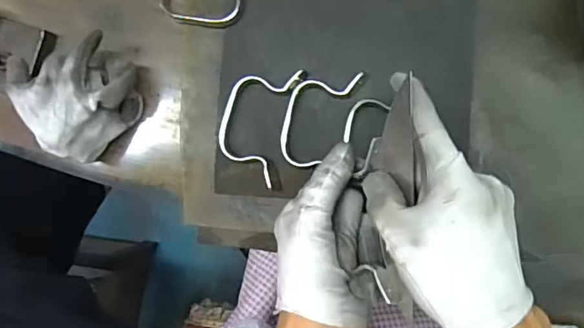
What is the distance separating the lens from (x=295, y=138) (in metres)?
0.41

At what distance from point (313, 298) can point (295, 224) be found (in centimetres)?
4.6

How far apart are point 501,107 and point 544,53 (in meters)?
0.06

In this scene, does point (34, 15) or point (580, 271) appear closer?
point (580, 271)

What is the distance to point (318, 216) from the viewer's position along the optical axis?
0.32 m

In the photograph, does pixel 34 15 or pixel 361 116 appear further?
pixel 34 15

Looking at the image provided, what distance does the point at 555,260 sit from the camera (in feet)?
1.33

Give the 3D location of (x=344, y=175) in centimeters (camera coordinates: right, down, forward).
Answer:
(3.4, 0.7, 32.8)

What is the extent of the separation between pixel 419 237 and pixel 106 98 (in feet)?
0.84

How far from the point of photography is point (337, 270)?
0.32 m

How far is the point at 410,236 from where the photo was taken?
27.0cm

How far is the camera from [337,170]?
0.33m

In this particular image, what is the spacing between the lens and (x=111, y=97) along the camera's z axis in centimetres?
39.5

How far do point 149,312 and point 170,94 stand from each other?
87.0 centimetres

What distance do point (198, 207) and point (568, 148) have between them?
30.4cm

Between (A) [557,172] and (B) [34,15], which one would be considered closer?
(A) [557,172]

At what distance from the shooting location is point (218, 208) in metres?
0.44

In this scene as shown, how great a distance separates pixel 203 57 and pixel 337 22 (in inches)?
4.68

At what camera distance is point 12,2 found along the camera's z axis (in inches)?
17.91

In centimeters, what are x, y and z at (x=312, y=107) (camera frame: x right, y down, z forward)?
(1.7, -4.7, 41.4)

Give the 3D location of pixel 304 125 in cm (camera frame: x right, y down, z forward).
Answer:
(1.1, -3.1, 41.4)
